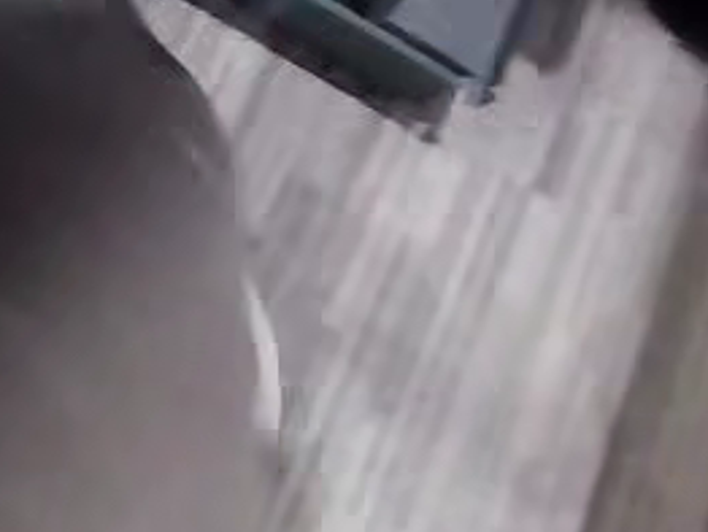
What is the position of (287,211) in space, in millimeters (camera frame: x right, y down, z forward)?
(-49, -42, 612)

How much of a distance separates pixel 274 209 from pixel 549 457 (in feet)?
0.988

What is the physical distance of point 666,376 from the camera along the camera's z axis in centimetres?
72.0

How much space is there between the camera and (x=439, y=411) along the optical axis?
0.648 meters

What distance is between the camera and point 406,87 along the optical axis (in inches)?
24.91

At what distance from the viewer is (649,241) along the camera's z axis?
2.363 ft

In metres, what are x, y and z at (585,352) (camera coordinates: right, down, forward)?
(0.193, 0.070, 0.694)

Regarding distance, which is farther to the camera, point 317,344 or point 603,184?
point 603,184

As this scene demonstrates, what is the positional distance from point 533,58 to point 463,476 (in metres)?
0.349

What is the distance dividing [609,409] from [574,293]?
0.101 meters

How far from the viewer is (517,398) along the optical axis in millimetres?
671

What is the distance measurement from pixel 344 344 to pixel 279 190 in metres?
0.126

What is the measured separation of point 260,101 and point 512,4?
0.199m

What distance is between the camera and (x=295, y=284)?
0.613 metres

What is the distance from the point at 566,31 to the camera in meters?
0.700

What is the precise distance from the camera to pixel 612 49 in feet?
2.346

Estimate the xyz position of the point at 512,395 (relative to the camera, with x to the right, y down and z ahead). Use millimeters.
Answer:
(127, 102, 670)

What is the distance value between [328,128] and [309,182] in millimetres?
45

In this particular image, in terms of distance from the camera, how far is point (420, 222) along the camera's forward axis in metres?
0.647
